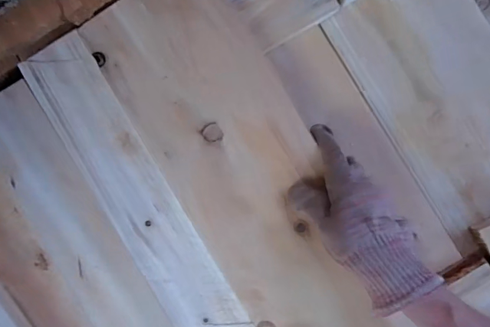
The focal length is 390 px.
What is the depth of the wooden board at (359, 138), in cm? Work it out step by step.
Opposite edges: (294, 37), (438, 271)
Real size ≈ 28.7 cm
Size in the image = √((438 − 294)² + (271 − 37)²) = 275 px
Depth = focal length × real size ÷ size in the image = 390 × 28.7 ÷ 275 = 40.7 cm
